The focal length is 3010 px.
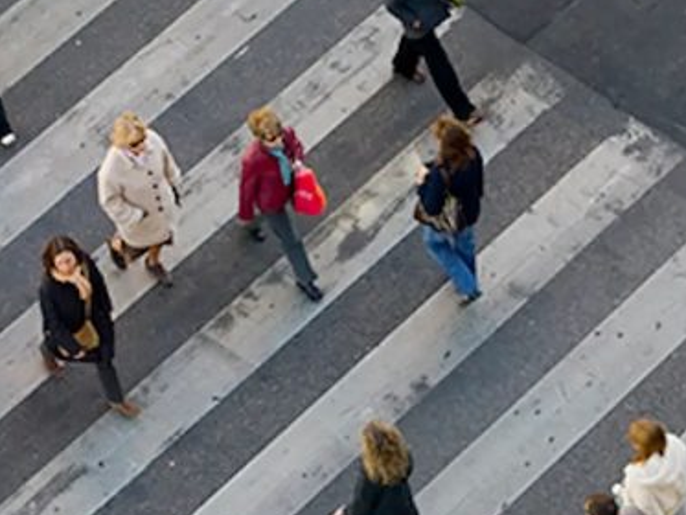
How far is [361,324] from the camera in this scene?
19381 millimetres

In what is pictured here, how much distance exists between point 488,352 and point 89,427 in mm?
2575

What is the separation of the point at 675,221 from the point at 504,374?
161 cm

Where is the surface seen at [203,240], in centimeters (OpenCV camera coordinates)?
(-92, -12, 1982)

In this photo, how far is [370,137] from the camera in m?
20.2

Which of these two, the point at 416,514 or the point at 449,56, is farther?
the point at 449,56

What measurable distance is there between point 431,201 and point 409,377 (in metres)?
1.32

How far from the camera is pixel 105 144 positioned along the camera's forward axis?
20.4m

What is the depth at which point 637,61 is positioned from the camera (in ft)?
66.9

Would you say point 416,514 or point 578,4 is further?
point 578,4

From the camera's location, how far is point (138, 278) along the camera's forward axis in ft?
64.6

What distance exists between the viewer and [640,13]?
20.6m

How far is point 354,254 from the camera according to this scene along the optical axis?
1970cm

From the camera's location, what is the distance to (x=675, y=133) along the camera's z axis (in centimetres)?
2007

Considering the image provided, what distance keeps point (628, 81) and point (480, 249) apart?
1.68 meters

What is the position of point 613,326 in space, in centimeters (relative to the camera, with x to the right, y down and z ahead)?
(173, 44, 1921)

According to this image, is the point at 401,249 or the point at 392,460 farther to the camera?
the point at 401,249

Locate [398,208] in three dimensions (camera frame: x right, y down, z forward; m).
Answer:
(0.37, -0.32, 19.89)

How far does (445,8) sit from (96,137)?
2604 millimetres

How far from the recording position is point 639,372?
748 inches

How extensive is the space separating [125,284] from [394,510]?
11.3 feet
